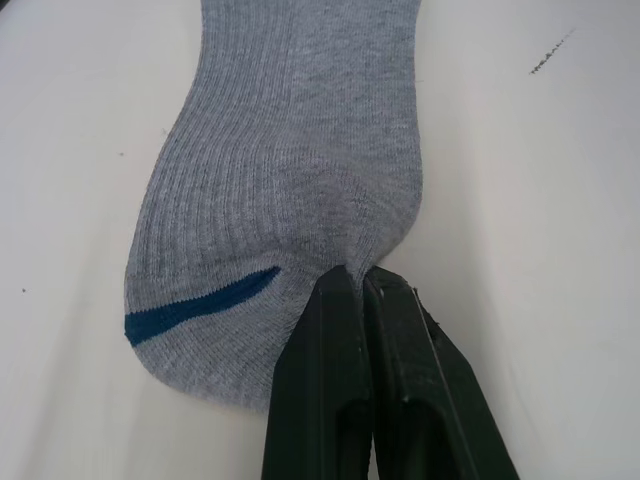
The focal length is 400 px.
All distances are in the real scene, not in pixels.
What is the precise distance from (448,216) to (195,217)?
68mm

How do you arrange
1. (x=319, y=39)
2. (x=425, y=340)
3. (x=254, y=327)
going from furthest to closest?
(x=319, y=39), (x=254, y=327), (x=425, y=340)

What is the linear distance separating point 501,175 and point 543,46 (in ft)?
0.16

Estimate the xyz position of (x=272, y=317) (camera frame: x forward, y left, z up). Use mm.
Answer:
(93, 11, -19)

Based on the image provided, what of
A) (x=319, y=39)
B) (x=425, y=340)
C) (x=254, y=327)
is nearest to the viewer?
(x=425, y=340)

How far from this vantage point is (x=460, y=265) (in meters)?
0.10

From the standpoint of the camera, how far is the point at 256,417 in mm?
88

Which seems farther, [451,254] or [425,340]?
[451,254]

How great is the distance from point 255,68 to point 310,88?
0.075ft

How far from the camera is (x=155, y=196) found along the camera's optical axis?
0.11 meters

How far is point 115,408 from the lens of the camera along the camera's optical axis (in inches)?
4.02

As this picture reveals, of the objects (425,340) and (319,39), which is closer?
(425,340)

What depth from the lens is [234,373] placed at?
88 mm

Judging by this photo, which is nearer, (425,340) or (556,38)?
(425,340)

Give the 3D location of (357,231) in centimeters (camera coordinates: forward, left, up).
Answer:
(9.5, -0.9, 0.2)

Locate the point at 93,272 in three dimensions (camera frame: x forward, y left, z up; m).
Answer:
(0.119, 0.069, -0.010)

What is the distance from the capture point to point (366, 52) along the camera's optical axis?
0.12 metres

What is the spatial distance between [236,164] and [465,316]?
0.239ft

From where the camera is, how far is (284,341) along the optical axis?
9.0 centimetres

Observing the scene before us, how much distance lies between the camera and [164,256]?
10.2cm

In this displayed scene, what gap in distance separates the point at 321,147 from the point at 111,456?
3.80 inches

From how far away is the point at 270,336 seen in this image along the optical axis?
0.09 metres

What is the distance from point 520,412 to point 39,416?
12.4 centimetres
